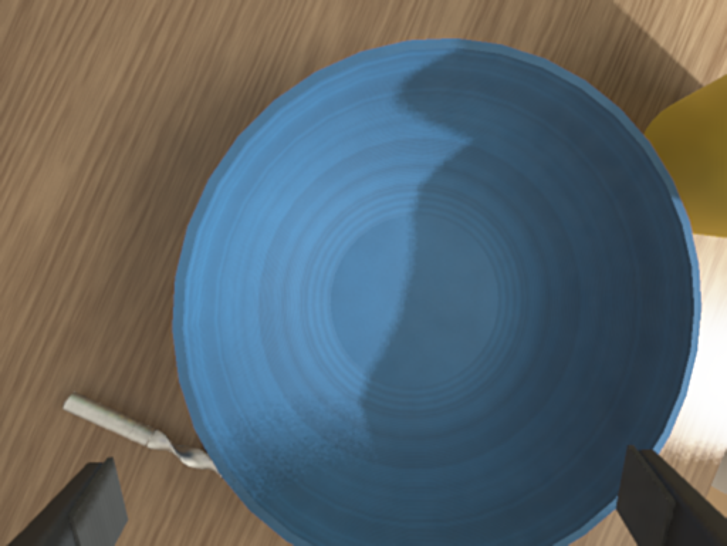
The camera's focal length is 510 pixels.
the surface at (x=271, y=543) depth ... 22.3 centimetres
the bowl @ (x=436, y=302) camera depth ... 22.5 centimetres
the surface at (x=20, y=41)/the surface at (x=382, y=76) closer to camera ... The surface at (x=382, y=76)
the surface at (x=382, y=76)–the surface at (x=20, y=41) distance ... 14.4 centimetres
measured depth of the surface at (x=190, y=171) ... 21.1 centimetres
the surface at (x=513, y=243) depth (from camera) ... 22.6 centimetres
